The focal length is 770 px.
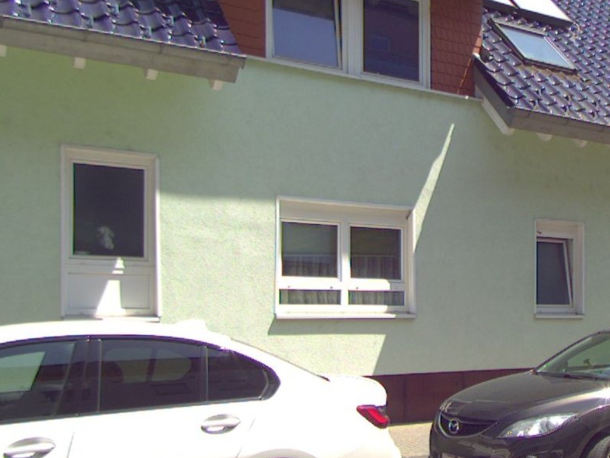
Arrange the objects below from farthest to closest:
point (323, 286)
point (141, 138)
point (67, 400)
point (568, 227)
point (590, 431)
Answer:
point (568, 227), point (323, 286), point (141, 138), point (590, 431), point (67, 400)

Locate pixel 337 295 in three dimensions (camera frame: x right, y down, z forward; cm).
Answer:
(44, 83, 1001)

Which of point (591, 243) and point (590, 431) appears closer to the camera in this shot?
point (590, 431)

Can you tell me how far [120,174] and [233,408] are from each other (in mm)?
8428

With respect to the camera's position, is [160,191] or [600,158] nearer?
[160,191]

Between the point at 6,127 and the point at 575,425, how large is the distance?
6.34m

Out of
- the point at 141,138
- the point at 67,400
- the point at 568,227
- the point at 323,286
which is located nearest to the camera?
the point at 67,400

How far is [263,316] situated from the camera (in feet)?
31.0

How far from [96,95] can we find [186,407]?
548cm

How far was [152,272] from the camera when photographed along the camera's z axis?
8954mm

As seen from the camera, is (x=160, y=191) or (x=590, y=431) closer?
(x=590, y=431)

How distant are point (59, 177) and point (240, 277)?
2.21 meters

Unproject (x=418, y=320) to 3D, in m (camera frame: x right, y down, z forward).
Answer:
(1.55, 1.21, 10.32)

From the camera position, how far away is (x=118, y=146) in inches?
358

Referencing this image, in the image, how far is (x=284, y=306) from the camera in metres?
9.52

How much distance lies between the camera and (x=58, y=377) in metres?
4.11

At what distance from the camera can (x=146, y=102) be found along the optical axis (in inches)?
359

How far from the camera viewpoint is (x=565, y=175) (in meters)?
11.6

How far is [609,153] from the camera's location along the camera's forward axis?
12.1m

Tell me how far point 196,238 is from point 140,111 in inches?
58.2

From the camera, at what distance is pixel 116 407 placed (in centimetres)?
407

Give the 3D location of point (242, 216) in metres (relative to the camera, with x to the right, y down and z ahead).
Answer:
(-0.73, -0.13, 9.42)

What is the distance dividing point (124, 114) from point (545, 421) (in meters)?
5.70
